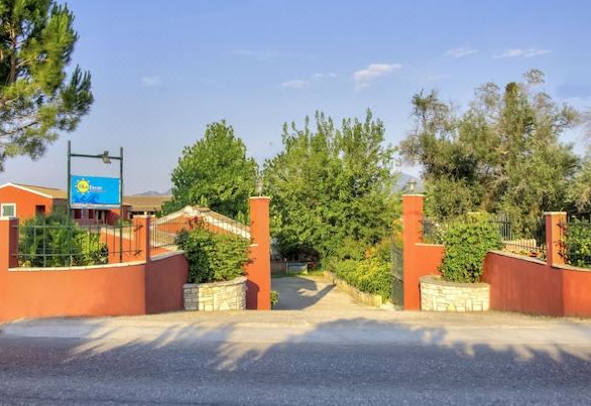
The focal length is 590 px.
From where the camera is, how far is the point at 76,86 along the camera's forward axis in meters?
15.4

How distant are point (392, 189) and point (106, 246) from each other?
2446 cm

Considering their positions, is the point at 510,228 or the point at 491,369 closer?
the point at 491,369

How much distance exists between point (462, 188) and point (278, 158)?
12.2 meters

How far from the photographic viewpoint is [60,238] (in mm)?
12207

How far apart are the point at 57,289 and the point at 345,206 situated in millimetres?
24113

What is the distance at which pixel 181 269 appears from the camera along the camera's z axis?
15.2m

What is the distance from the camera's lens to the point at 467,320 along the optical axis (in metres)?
11.0

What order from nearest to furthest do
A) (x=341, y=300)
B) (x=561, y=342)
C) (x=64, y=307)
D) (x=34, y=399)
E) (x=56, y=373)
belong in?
(x=34, y=399) → (x=56, y=373) → (x=561, y=342) → (x=64, y=307) → (x=341, y=300)

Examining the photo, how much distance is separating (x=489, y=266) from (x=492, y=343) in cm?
724

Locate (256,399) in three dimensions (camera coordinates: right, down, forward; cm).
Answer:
(-37, 190, 583)

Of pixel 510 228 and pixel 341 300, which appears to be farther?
pixel 341 300

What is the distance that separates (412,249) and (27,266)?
34.8 ft

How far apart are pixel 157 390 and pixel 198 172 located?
121 feet

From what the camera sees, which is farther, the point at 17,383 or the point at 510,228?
the point at 510,228

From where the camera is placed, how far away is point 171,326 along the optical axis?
10093mm

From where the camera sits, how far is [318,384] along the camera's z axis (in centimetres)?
638

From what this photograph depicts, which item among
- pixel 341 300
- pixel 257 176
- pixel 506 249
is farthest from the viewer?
pixel 257 176

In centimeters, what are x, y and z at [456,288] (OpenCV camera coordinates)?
(417, 222, 1533)

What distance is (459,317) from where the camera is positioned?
11.7 m

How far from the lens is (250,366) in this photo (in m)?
7.29

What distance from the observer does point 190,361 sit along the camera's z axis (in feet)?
25.0

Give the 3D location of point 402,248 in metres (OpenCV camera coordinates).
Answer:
(3.40, 1.43, 18.73)
